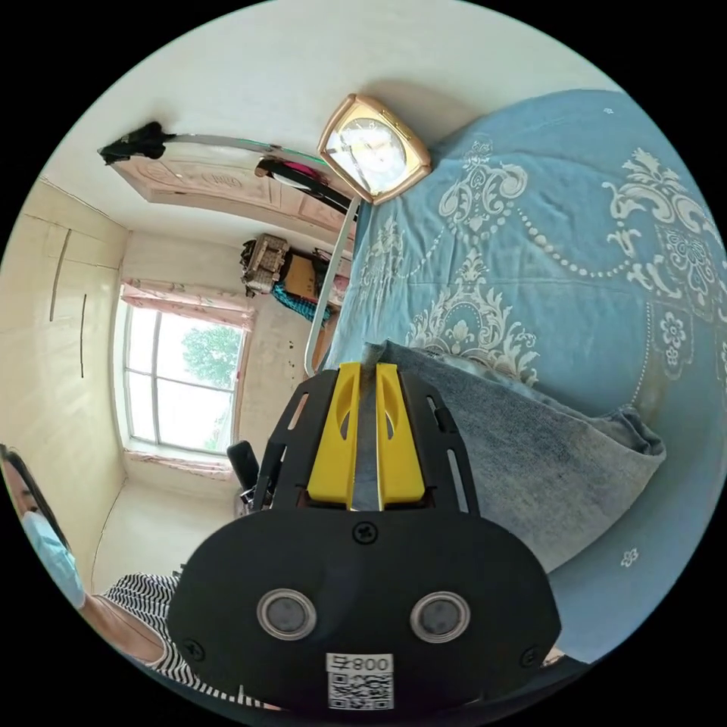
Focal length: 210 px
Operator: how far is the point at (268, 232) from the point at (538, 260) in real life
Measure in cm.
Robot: 250.3 centimeters
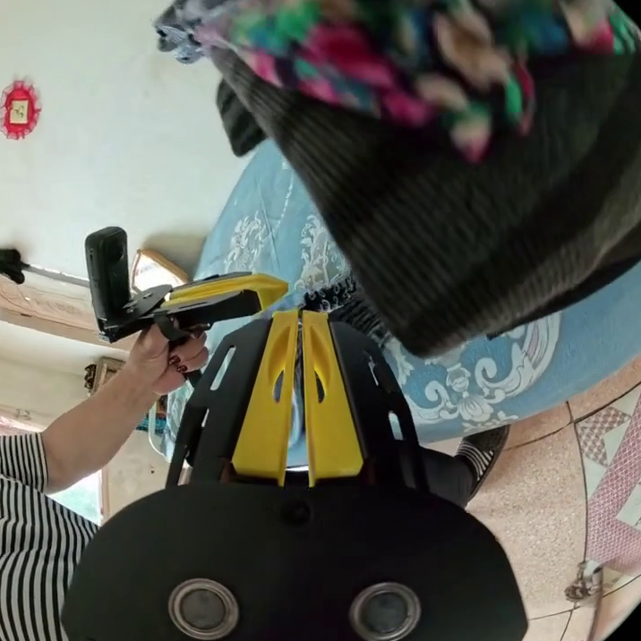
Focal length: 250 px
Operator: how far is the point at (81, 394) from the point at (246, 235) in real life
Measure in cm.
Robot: 375.2 centimeters
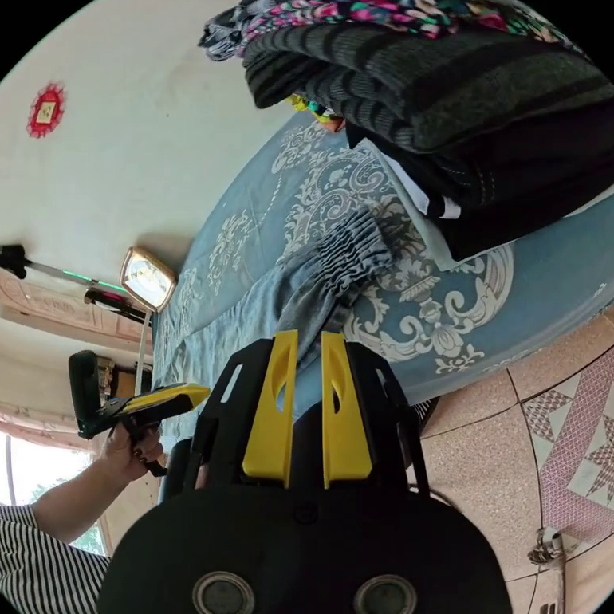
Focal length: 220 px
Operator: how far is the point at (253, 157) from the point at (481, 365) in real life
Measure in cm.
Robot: 120.0 centimeters
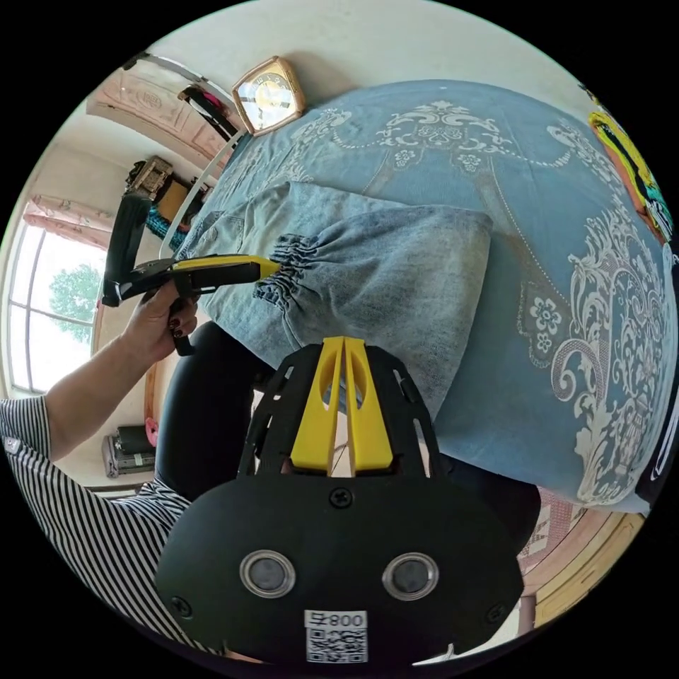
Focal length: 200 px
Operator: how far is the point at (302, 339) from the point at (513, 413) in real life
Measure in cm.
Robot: 28.1 centimeters
